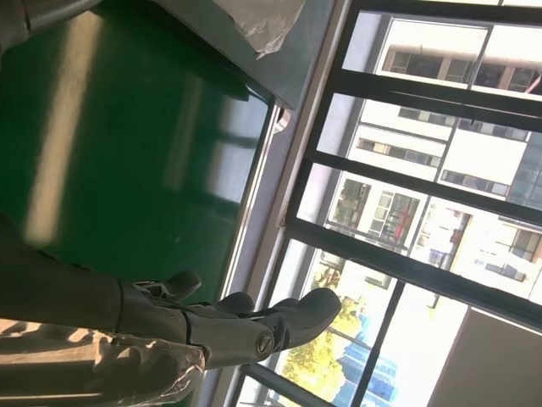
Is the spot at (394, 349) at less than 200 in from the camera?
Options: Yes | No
Yes

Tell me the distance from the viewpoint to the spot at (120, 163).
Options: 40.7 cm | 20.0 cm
40.7 cm

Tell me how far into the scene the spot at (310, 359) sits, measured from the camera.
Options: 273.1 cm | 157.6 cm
273.1 cm

